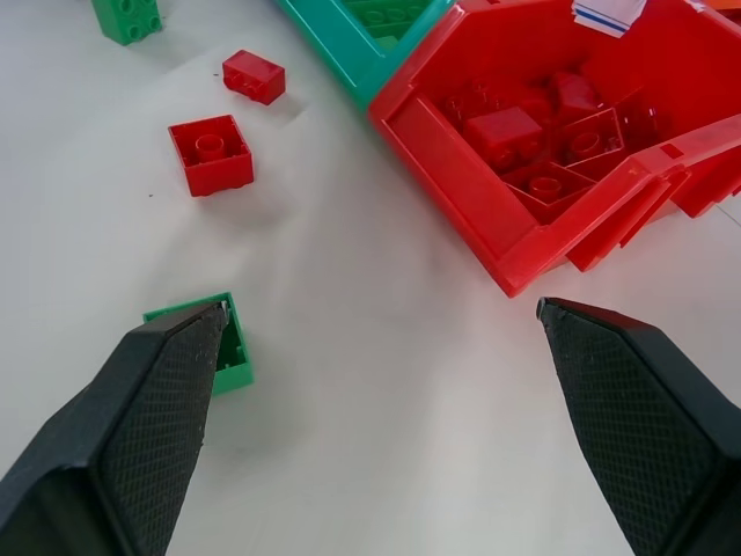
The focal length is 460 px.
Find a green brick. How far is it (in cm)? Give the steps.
Position in the image: (127, 22)
Edges: (98, 22), (161, 22)
Apparent size = 161 − 98 = 63 px
Real size ≈ 3.7 cm
Distance = focal length × real size ÷ apparent size = 460 × 3.7 ÷ 63 = 27.0 cm
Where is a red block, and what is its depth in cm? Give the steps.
Position in the image: (214, 153)
Edges: (202, 120), (226, 189)
Apparent size = √((226 − 202)² + (189 − 120)²) = 73 px
Real size ≈ 3.5 cm
Distance = focal length × real size ÷ apparent size = 460 × 3.5 ÷ 73 = 22.1 cm
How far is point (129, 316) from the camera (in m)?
0.192
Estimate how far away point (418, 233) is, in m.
0.236
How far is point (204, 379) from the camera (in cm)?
8.8
